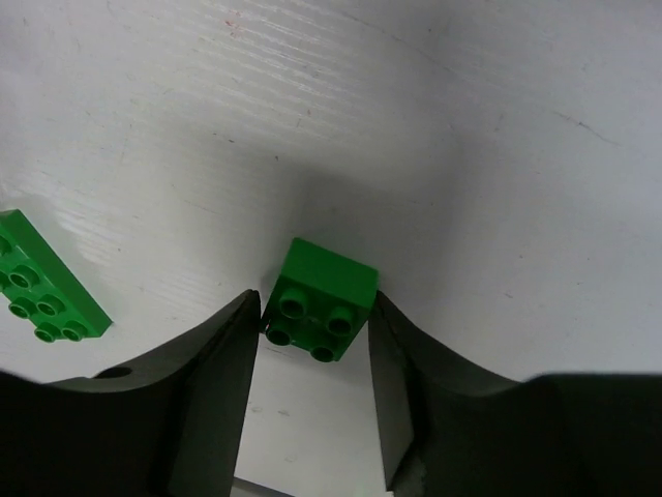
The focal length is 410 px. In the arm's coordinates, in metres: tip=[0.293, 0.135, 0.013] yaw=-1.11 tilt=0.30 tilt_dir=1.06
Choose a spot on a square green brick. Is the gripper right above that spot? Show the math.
Square green brick: at (321, 295)
Going straight down, the gripper lands at: (314, 299)
Gap right in the image ≈ 0.006 m
Gap up in the image ≈ 0.017 m
Image right, in the arm's axes = (cos(yaw), sin(yaw)) = (cos(-1.11), sin(-1.11)) = (0.445, -0.896)
Image up, in the arm's axes = (-sin(yaw), cos(yaw)) = (0.896, 0.445)
Move = gap right · image right + gap up · image up = 0.006 · (0.445, -0.896) + 0.017 · (0.896, 0.445) = (0.018, 0.002) m
New position = tip + move = (0.293, 0.135) + (0.018, 0.002) = (0.311, 0.137) m
Length of the move = √(0.018² + 0.002²) = 0.018 m
Lined up (within 0.02 m)? 0.018 < 0.02, so yes
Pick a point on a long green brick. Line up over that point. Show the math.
Long green brick: at (47, 285)
Going straight down, the gripper lands at: (314, 299)
Gap right in the image ≈ -0.110 m
Gap up in the image ≈ -0.006 m (as if seen from straight overhead; perspective puts the point's pixel above the landing spot)
Image right, in the arm's axes = (cos(yaw), sin(yaw)) = (cos(-1.11), sin(-1.11)) = (0.445, -0.896)
Image up, in the arm's axes = (-sin(yaw), cos(yaw)) = (0.896, 0.445)
Move = gap right · image right + gap up · image up = -0.110 · (0.445, -0.896) + (-0.006) · (0.896, 0.445) = (-0.054, 0.096) m
New position = tip + move = (0.293, 0.135) + (-0.054, 0.096) = (0.239, 0.231) m
Length of the move = √((-0.054)² + 0.096²) = 0.110 m
Already lined up (within 0.02 m)? 0.110 ≥ 0.02, so no
